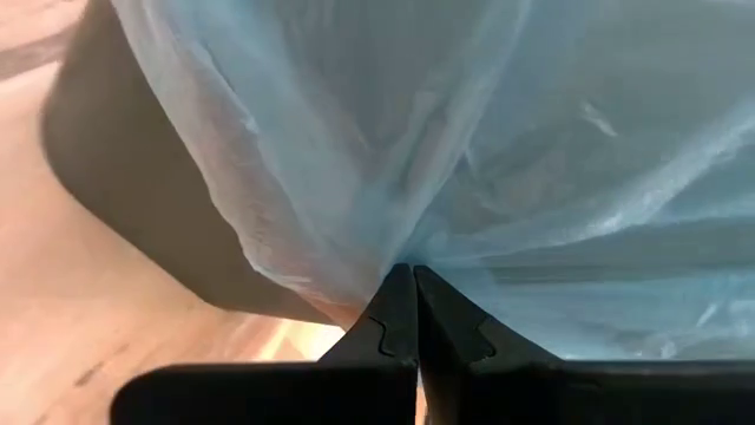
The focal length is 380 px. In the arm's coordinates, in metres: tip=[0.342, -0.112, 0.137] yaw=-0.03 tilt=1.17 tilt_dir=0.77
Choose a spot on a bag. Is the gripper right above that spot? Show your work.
Bag: at (585, 228)
Spot straight below the gripper: (145, 315)
Gap right in the picture ≈ 0.020 m
Gap up in the picture ≈ 0.014 m
Picture right, in the arm's axes = (cos(yaw), sin(yaw)) = (cos(-0.03), sin(-0.03)) = (1.000, -0.030)
Picture up, in the arm's axes = (-sin(yaw), cos(yaw)) = (0.030, 1.000)
Move = gap right × picture right + gap up × picture up = 0.020 × (1.000, -0.030) + 0.014 × (0.030, 1.000) = (0.020, 0.013) m
Goal = tip + move = (0.342, -0.112) + (0.020, 0.013) = (0.362, -0.099) m
Distance to move = √(0.020² + 0.013²) = 0.024 m
Lined up (within 0.02 m)? 0.024 ≥ 0.02, so no
